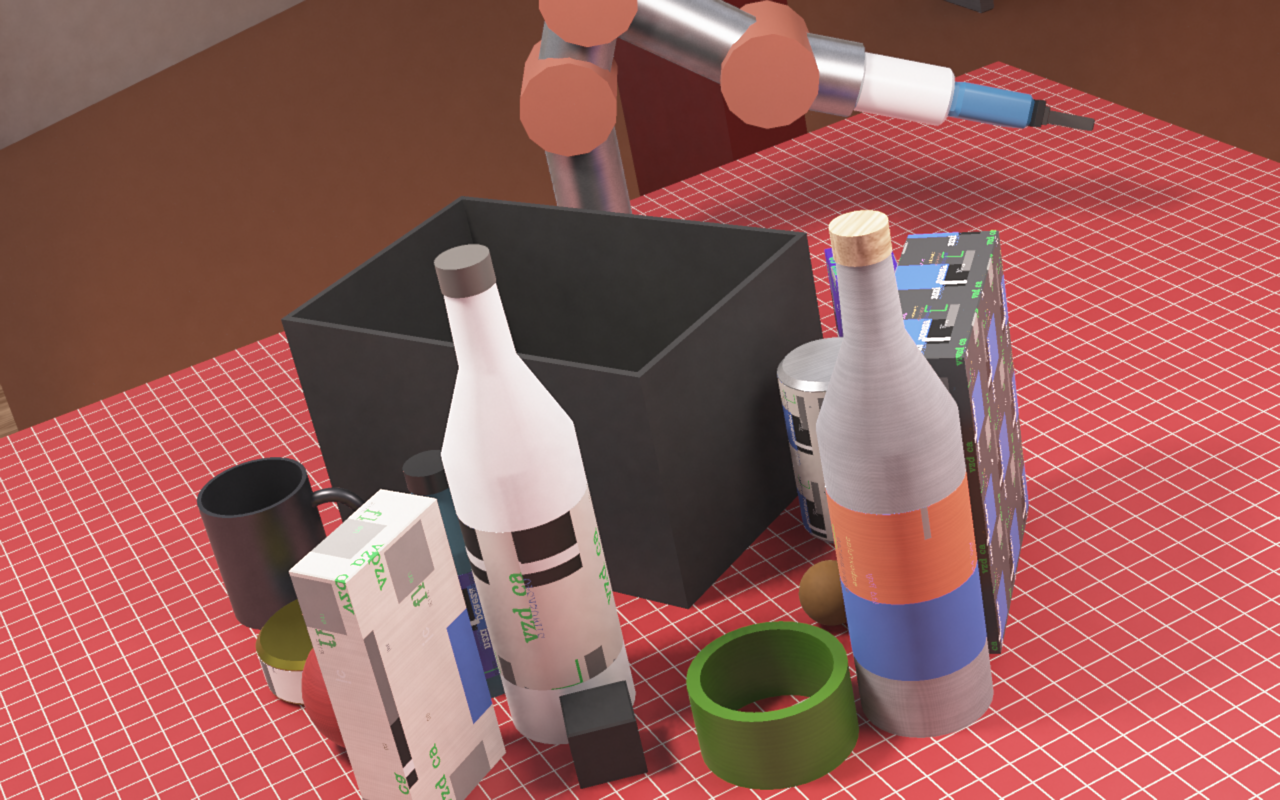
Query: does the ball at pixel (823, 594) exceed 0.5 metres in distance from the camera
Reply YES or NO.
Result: YES
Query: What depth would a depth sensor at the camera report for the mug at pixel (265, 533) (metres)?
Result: Approx. 1.31 metres
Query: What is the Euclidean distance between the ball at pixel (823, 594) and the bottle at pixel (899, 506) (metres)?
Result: Approx. 0.17 metres
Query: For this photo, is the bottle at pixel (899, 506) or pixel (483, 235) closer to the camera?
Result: The bottle at pixel (899, 506)
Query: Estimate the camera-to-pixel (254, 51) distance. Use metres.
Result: Approx. 5.05 metres
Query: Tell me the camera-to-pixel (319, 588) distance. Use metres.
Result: Approx. 1.06 metres
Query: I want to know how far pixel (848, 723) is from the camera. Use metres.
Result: Approx. 1.12 metres
